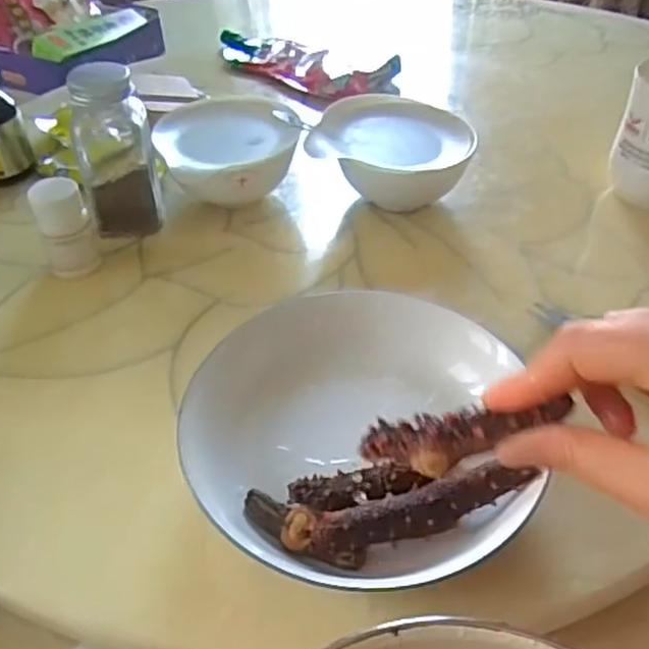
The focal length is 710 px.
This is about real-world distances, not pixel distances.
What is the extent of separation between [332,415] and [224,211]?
23.1 cm

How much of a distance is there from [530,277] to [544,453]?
261 millimetres

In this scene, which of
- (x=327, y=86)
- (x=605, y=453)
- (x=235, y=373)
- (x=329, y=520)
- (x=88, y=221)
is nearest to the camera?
(x=605, y=453)

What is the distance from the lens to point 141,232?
1.747ft

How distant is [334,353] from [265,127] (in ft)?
0.763

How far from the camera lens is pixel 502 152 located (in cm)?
62.5

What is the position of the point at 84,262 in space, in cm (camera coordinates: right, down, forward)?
(-16.7, -4.3, 49.4)

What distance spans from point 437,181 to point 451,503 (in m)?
0.267

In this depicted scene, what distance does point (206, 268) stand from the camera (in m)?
0.503

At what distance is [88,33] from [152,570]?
2.082ft

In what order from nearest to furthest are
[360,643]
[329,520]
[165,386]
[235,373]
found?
[360,643]
[329,520]
[235,373]
[165,386]

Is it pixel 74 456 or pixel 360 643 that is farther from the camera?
pixel 74 456

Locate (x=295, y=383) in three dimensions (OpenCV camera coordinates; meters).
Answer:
(-0.016, 0.032, 0.388)

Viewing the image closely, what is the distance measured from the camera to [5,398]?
41.9 centimetres

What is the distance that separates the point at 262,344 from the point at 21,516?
0.151 metres

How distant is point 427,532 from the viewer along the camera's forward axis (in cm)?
32.7

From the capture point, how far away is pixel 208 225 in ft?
1.771

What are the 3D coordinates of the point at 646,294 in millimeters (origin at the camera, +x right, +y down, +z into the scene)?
(219, -20, 481)

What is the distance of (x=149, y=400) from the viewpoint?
413 millimetres

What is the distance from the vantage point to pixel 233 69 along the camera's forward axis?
725mm

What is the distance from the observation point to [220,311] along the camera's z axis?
47.0cm
